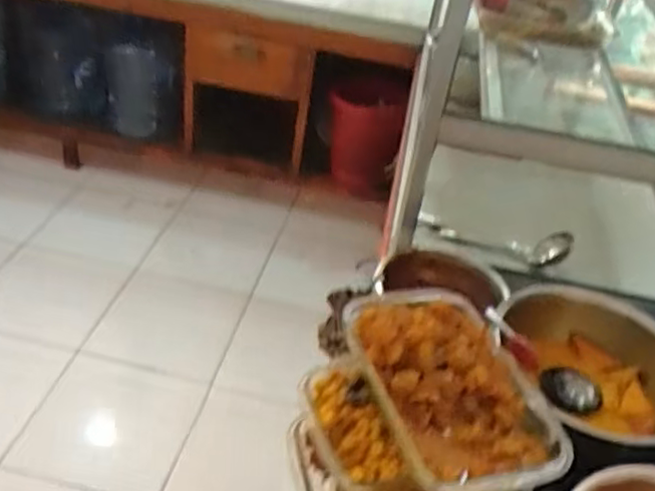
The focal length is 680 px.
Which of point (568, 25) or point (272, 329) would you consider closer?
point (568, 25)

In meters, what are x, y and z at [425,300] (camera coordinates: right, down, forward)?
(0.129, 0.072, 0.887)

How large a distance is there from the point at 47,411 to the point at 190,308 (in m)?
0.577

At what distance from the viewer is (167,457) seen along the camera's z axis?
6.058 ft

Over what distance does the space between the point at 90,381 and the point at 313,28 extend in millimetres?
1324

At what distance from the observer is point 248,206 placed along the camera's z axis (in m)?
2.755

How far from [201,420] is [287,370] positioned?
1.046 ft

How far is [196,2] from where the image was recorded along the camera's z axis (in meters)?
2.358

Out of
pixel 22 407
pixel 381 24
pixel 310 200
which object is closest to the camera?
pixel 22 407

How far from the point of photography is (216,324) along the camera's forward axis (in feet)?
7.374

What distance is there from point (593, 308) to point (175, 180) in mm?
2070

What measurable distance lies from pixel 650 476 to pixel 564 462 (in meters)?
0.206

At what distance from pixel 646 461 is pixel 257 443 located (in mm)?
1234

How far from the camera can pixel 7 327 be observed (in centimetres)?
216.5

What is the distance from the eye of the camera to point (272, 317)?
2296 mm

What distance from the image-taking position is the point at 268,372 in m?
2.122

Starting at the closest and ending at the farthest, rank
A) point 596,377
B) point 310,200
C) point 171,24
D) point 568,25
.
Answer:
point 596,377 → point 568,25 → point 171,24 → point 310,200

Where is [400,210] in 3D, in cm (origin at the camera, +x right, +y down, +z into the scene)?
(14.0, -6.6, 129.4)

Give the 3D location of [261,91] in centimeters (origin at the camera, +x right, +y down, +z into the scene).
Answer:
(-25.2, -58.6, 257.9)

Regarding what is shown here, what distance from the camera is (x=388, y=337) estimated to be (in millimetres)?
796

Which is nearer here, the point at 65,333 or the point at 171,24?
the point at 65,333

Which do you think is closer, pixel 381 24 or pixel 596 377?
pixel 596 377

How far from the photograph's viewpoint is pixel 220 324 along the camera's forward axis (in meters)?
2.250
